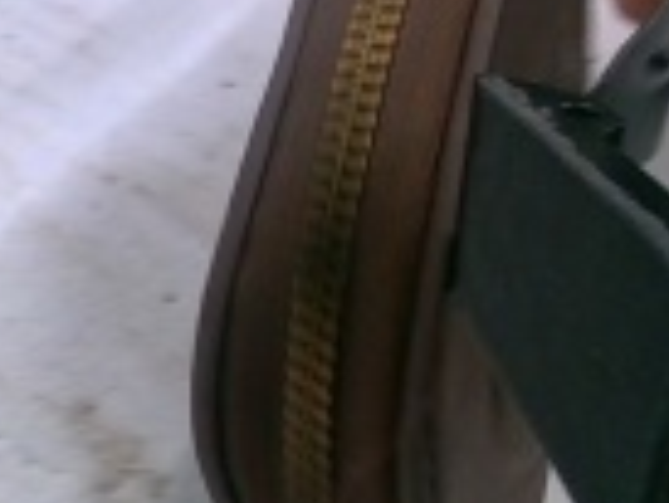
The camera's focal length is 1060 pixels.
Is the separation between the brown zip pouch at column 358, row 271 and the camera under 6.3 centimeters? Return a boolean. False
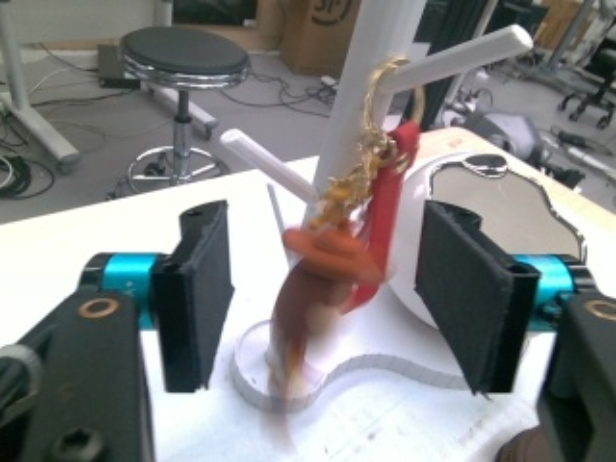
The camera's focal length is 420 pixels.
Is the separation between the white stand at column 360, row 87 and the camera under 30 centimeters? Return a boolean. True
